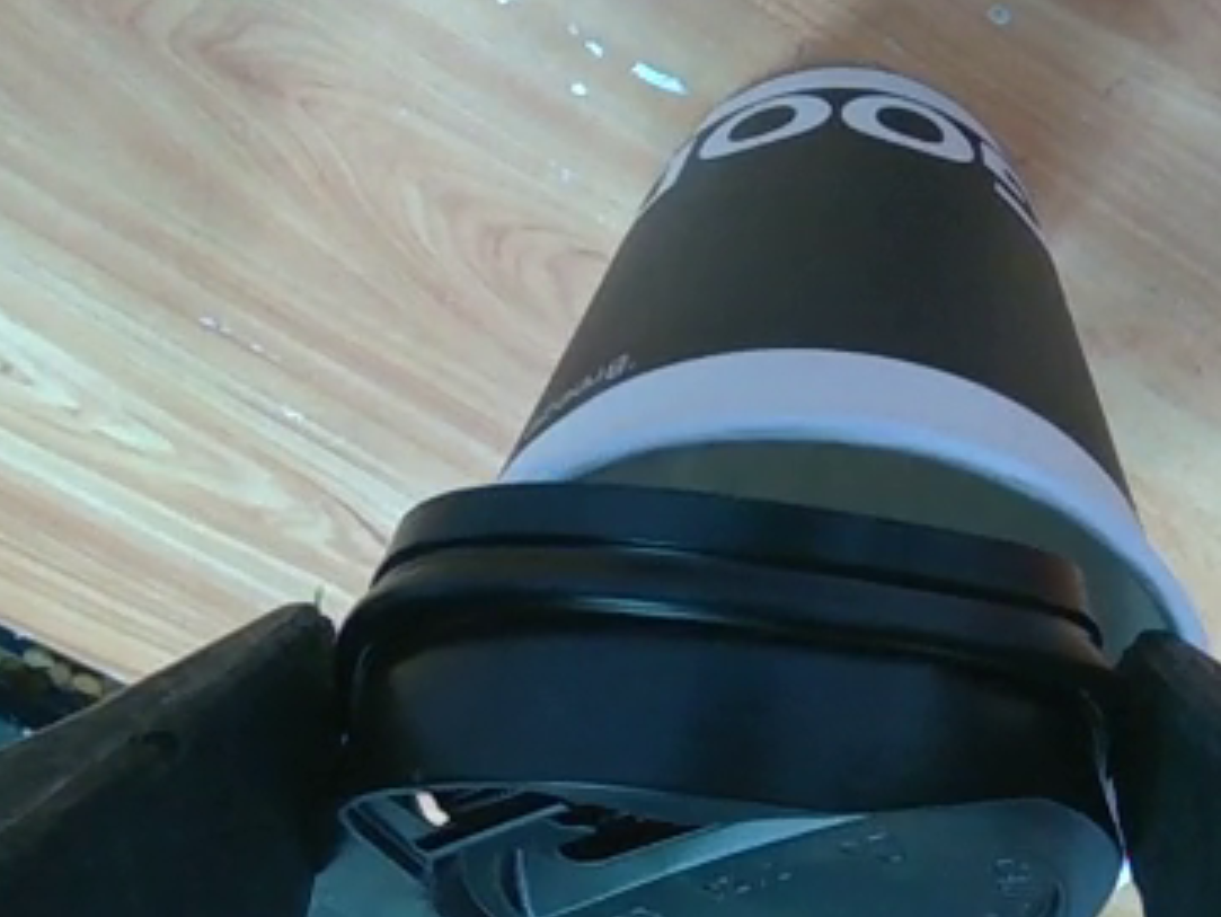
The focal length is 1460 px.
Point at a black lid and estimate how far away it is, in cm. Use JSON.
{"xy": [728, 708], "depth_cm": 11.6}
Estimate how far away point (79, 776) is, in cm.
9.7
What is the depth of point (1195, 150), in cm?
22.7
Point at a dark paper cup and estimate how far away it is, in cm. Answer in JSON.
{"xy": [820, 360], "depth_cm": 14.7}
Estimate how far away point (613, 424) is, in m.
0.145
